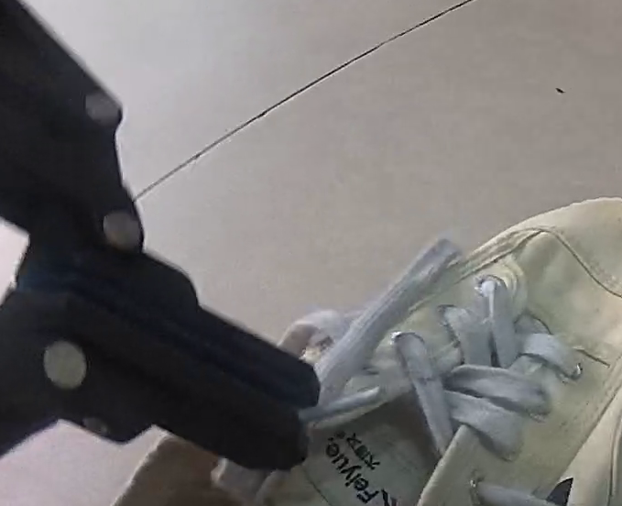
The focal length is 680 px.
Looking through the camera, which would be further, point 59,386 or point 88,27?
point 88,27

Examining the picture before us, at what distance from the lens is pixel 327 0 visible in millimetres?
506

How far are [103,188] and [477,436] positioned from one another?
108mm

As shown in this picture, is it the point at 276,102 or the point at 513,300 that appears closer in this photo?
the point at 513,300

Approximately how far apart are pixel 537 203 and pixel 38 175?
0.745 feet

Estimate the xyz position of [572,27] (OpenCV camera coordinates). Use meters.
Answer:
(0.164, -0.155, 0.410)

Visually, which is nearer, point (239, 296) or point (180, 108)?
point (239, 296)

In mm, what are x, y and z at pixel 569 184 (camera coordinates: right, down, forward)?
(117, -34, 297)

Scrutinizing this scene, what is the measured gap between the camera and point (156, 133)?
0.41m

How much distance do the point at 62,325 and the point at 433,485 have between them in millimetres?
96

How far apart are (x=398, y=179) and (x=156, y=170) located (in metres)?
0.14

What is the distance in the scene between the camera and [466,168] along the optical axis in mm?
319

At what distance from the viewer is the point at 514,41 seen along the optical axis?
405 millimetres

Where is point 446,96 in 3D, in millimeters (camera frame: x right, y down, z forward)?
(73, -89, 369)

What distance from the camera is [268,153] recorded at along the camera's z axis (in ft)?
1.19

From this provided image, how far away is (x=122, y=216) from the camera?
0.422 ft

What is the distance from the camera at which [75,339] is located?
0.359 feet

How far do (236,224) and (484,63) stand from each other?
180mm

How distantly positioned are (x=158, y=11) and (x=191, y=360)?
528 mm

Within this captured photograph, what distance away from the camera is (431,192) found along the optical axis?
31.0cm

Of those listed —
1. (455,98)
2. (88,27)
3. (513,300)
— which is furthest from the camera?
(88,27)

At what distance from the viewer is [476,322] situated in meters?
0.20

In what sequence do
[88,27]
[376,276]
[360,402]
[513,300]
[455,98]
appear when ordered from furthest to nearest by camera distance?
[88,27]
[455,98]
[376,276]
[513,300]
[360,402]
